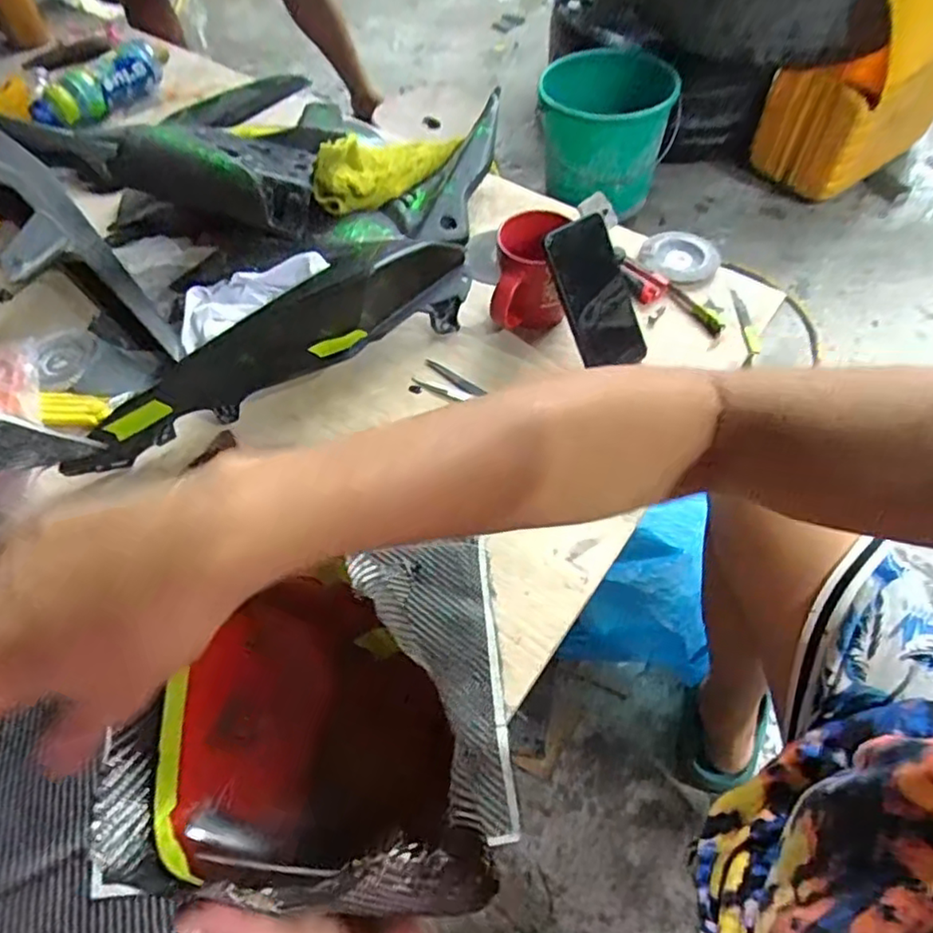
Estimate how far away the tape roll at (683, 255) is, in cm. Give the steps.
Endpoints: (636, 259), (721, 259)
Physical span: about 10.5 cm
Span in the image = 721 - 636 = 85 px
Focal length: about 640 px
Distance from the camera = focal length * physical span / span in the image = 640 * 10.5 / 85 = 79.1 cm
